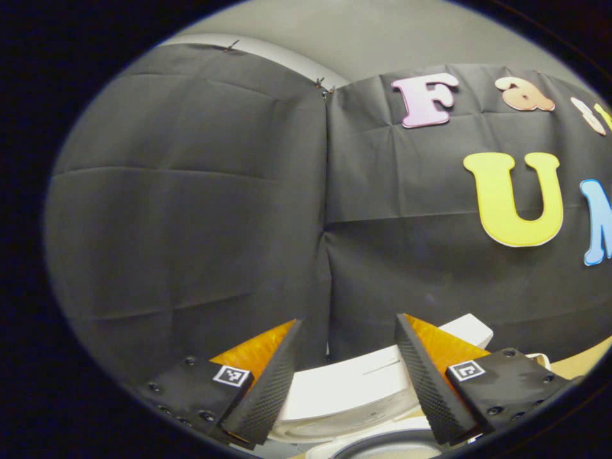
**Depth check: which is nearer the camera, the spot at (234, 250) or the spot at (285, 250)?**
The spot at (234, 250)

**For the spot at (495, 141) and the spot at (428, 99), which is farther from the camera?**
The spot at (428, 99)

**Report the point-to-point distance between the spot at (259, 120) and the spot at (495, 141). Don't use digits.**
Thirty-two inches

